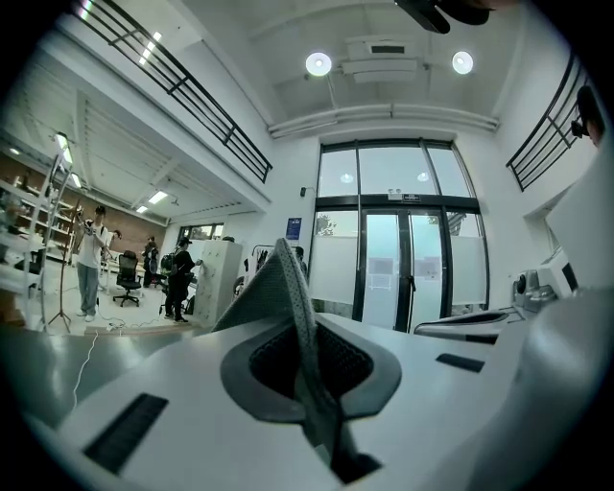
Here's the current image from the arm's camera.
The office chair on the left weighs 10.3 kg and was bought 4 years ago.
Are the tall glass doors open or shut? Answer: The glass doors are shut.
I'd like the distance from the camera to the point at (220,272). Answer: The depth of the point at (220,272) is 2.55m.
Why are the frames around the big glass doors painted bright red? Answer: They aren't red; the frames around the glass doors are dark, close to black.
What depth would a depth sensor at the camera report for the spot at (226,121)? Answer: The depth of the spot at (226,121) is 1.99m.
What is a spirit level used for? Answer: A spirit level is used to check whether a surface is perfectly horizontal or vertical.
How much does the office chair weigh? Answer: The office chair weighs 10.3 kg.
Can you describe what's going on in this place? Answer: This is a bright, high-ceilinged workspace with white walls, railings up high and tall glass doors framed in dark metal. A few people are standing on the left near an office chair and other equipment. In the foreground is a pale, smooth surface with a dark, textured piece sticking up from it.
